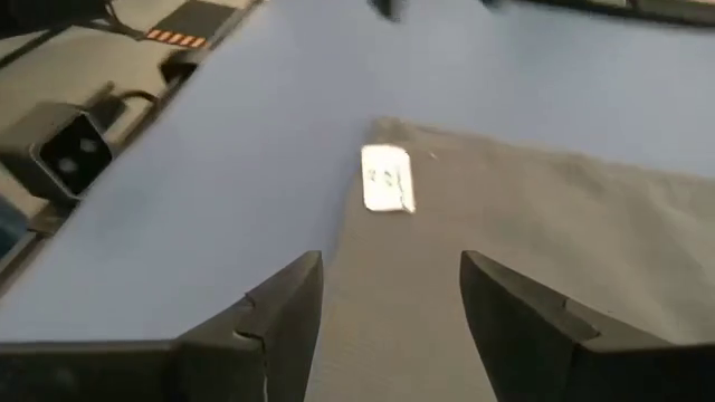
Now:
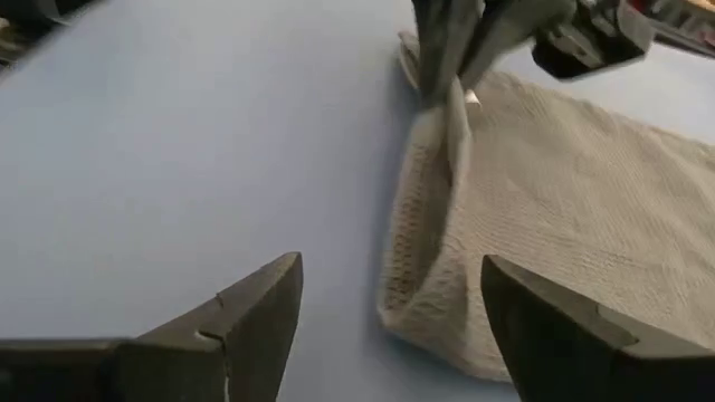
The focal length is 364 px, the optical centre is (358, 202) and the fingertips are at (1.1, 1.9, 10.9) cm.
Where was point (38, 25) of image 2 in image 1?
[68, 203]
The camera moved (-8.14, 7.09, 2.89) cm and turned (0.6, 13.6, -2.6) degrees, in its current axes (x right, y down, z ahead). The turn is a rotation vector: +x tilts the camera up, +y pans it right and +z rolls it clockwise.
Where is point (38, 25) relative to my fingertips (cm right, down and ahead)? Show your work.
In image 1: (68, 203)
Lens distortion: small
With the camera's turn undone = (68, 203) rotated by (-0.6, -13.6, 2.6) degrees = (-110, 189)
Parallax in y = 189 - 25 = 164 px
Pixels from centre = 189 - 202 = -13 px
Depth = (focal length * move down - pixels from centre * move ahead) / parallax = (364 * 7.09 - (-13) * 2.89) / 164 = (2580.76 - (-37.57)) / 164 = 2618.33 / 164 = 16.0 cm
Right of the camera ≈ -14.3 cm
Down from the camera ≈ -7.9 cm
Offset = (right, down, depth) - fingertips = (-14.3, -7.9, 16.0) - (1.1, 1.9, 10.9) = (-15.4, -9.8, 5.1) cm
Would closing now pinch that exact spot? no
